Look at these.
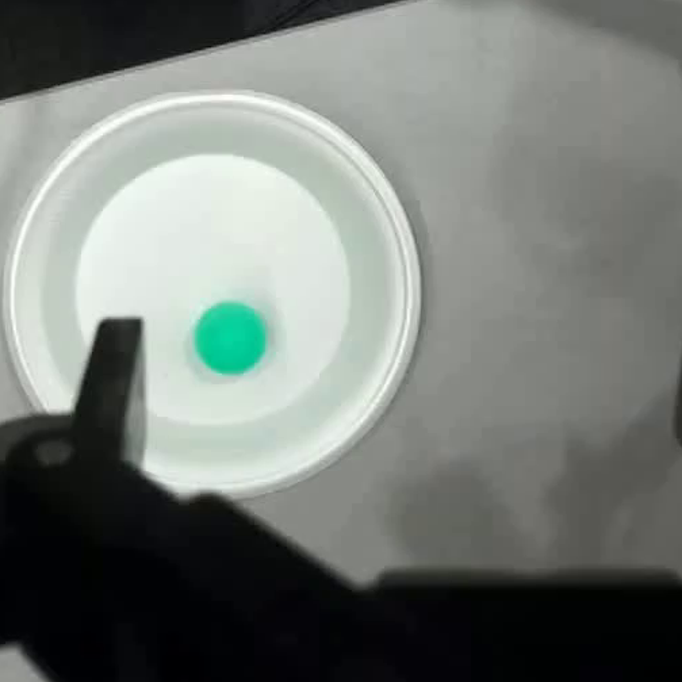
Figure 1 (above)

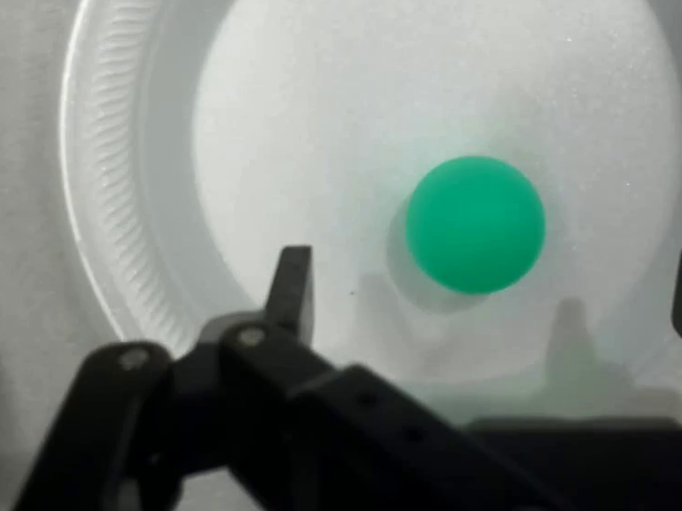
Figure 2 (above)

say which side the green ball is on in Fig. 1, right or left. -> Left.
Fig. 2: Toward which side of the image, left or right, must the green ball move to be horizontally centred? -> Left.
